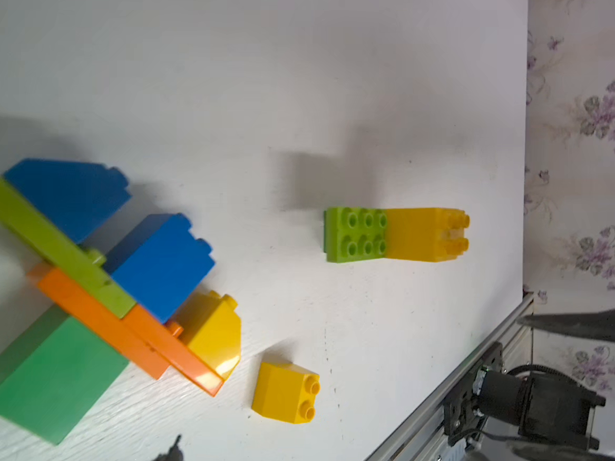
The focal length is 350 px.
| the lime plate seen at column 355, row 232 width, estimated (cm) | 3 |
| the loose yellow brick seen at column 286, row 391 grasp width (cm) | 4 |
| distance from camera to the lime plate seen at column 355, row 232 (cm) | 22 |
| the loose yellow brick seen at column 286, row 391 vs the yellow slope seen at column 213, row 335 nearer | yellow slope |
